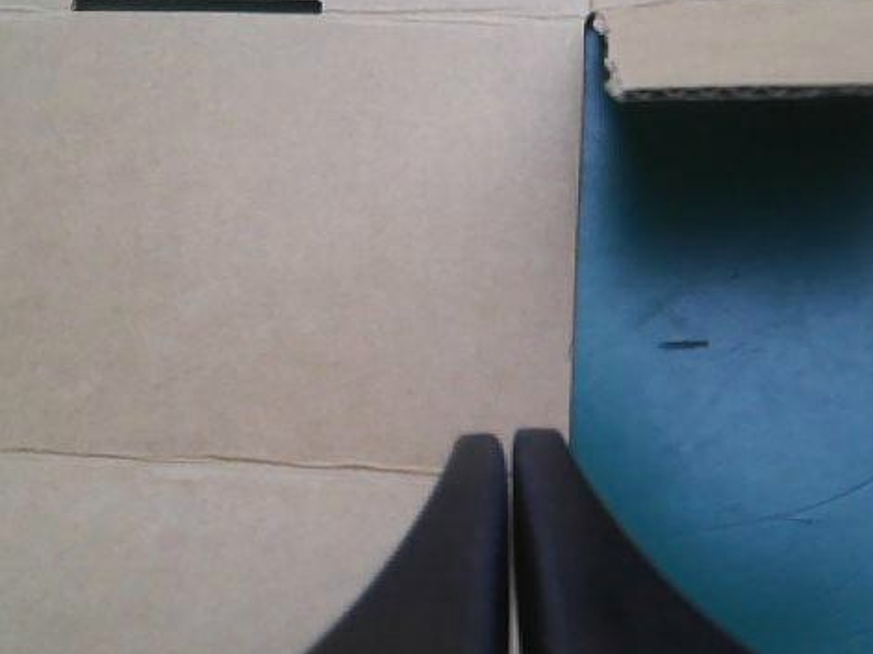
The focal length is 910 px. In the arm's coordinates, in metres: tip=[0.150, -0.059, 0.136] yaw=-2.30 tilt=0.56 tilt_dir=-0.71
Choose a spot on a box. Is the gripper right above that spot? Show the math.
Box: pixel (247, 232)
Where the gripper would land: (510, 480)
Gap right in the image ≈ -0.054 m
Gap up in the image ≈ 0.053 m
Image right, in the arm's axes = (cos(yaw), sin(yaw)) = (cos(-2.30), sin(-2.30)) = (-0.666, -0.746)
Image up, in the arm's axes = (-sin(yaw), cos(yaw)) = (0.746, -0.666)
Move = gap right × image right + gap up × image up = -0.054 × (-0.666, -0.746) + 0.053 × (0.746, -0.666) = (0.076, 0.005) m
Target = tip + move = (0.150, -0.059) + (0.076, 0.005) = (0.226, -0.054) m
Length of the move = √(0.076² + 0.005²) = 0.076 m
Lined up (within 0.02 m)? 0.076 ≥ 0.02, so no
